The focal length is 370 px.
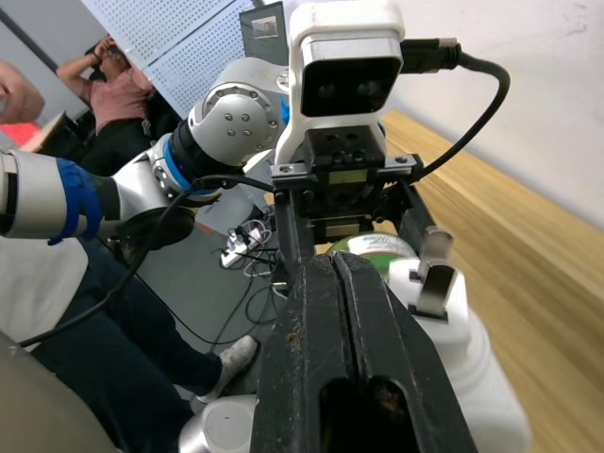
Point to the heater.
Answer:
(452, 378)

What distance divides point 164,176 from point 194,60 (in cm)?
116.1

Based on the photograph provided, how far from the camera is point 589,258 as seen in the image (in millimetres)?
366

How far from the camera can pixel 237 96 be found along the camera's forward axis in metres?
0.247

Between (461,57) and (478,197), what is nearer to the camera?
(461,57)

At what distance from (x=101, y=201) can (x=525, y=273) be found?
0.412m

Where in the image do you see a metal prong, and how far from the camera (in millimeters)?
[432,274], 105 millimeters

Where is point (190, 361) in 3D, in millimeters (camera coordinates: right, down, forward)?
(-299, 370, 982)

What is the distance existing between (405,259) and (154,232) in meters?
0.236

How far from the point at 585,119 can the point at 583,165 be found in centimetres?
6.4

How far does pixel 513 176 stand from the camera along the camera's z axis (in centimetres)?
53.3

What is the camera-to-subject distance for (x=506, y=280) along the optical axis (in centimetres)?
38.5

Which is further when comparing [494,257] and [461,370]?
[494,257]

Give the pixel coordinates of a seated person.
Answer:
(113, 93)

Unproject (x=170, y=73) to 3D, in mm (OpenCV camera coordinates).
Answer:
(-467, -537, 1299)

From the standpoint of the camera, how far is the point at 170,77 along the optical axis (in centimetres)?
130.7

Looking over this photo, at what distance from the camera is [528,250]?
39.8 cm

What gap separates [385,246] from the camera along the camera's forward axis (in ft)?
0.486

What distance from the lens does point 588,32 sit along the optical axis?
12.04 inches

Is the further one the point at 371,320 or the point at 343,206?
the point at 343,206
